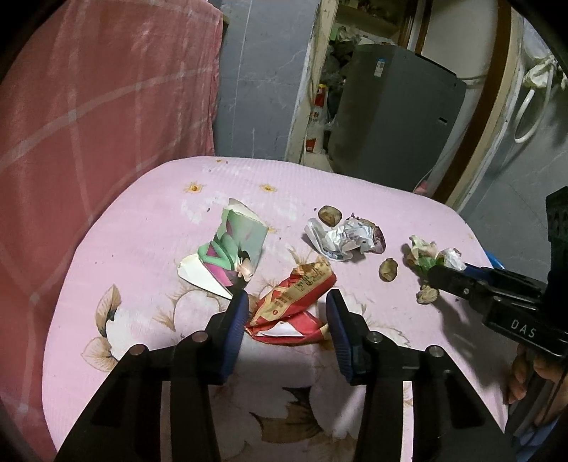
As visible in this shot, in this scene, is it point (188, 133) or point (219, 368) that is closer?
point (219, 368)

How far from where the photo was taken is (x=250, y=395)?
8.5 centimetres

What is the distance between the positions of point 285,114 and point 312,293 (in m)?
0.546

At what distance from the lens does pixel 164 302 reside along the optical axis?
0.108 meters

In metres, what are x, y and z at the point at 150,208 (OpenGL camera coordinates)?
(-0.115, 0.026, -0.159)

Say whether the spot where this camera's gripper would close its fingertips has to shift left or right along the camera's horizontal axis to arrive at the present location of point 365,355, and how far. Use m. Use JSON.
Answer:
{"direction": "right", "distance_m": 0.030}

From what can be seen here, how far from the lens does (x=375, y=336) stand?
0.075 meters

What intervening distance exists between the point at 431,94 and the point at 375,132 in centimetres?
38.1

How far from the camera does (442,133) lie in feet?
2.740

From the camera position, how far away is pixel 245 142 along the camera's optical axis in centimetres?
57.3

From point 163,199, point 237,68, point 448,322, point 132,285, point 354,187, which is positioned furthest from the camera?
point 237,68

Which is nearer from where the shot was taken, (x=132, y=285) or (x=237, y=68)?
(x=132, y=285)

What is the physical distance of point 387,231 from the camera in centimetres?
20.0

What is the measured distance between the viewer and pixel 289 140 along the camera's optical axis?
57.9cm

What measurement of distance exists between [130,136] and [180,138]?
0.448 feet

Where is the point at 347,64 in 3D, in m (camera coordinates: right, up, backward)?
(0.395, 1.107, -1.012)

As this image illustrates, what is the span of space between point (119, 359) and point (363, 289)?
0.543 feet

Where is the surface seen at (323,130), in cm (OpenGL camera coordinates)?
(27.4, 76.8, -138.9)

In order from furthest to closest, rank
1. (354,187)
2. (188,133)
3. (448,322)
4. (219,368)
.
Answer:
1. (188,133)
2. (354,187)
3. (448,322)
4. (219,368)

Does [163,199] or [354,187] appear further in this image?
[354,187]

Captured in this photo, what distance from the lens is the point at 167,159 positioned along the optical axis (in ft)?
0.928

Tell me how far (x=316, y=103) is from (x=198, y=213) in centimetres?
142.1

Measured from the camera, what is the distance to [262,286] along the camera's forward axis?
13.5cm

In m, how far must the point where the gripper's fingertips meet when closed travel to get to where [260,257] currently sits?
0.035

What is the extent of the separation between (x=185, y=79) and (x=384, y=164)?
101.8cm

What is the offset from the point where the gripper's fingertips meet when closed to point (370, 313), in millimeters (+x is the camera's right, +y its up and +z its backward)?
(57, -15, -2)

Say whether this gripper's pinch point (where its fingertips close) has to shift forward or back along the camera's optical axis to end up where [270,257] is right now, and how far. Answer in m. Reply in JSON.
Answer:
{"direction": "forward", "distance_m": 0.023}
